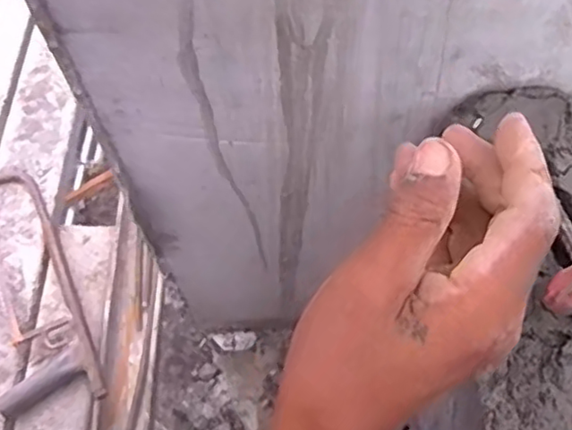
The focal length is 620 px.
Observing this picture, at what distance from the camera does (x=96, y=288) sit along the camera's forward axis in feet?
3.442

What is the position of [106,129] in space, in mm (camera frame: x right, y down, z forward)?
(-148, -72, 533)

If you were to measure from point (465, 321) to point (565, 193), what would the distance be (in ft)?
0.821

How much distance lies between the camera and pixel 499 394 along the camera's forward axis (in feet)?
1.208

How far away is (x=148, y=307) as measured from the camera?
1059 millimetres

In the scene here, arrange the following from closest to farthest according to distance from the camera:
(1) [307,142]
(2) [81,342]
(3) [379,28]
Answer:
(3) [379,28] < (1) [307,142] < (2) [81,342]

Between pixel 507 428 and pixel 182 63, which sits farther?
pixel 182 63

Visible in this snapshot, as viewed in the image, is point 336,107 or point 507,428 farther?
point 336,107

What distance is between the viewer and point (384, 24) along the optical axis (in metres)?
0.401

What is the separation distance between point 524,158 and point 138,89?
322 mm

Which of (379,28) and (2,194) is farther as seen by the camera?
(2,194)

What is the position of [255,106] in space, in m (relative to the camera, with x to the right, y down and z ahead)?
(-0.023, -0.085, 0.486)

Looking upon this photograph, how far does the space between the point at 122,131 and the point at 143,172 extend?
0.085 meters

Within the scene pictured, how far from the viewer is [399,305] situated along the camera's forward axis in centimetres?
23.4

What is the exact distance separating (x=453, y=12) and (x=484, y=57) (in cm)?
6.2

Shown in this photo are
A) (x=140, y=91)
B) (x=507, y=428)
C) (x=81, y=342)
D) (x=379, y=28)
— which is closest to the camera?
(x=507, y=428)

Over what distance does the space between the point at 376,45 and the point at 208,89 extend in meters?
0.131

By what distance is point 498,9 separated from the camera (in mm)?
386

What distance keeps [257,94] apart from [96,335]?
674 millimetres

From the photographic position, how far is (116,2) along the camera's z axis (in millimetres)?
400

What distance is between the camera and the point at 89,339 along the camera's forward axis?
98.3 centimetres

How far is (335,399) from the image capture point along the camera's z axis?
24.0 cm

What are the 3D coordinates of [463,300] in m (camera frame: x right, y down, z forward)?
(0.064, 0.031, 0.222)
